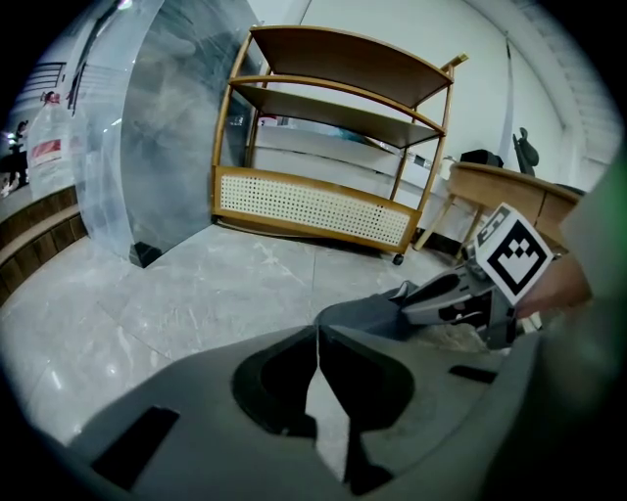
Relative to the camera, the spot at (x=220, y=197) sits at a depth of 39 centimetres.
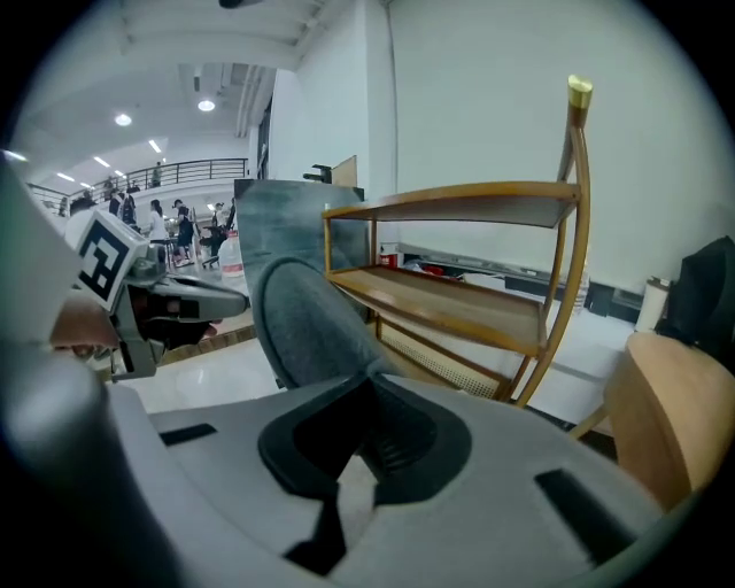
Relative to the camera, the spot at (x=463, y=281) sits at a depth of 52 centimetres.
